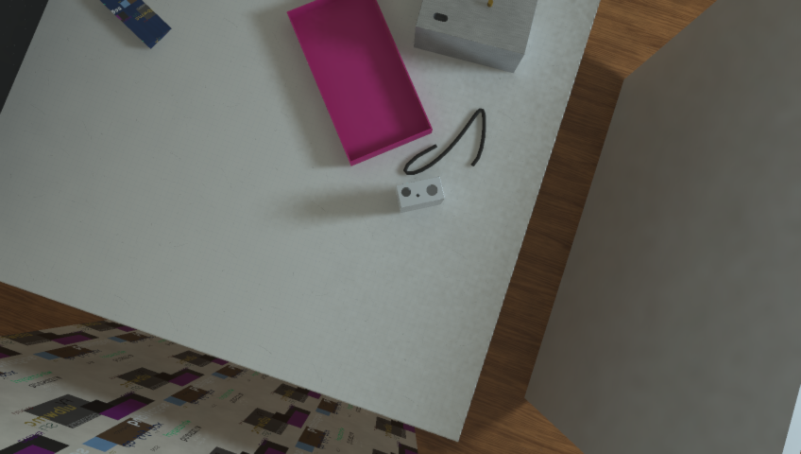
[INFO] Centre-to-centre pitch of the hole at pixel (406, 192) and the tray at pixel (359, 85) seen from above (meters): 0.221
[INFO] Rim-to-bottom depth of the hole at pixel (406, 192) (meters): 0.013
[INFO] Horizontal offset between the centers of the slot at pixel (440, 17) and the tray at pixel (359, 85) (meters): 0.144
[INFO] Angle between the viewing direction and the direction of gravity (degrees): 5
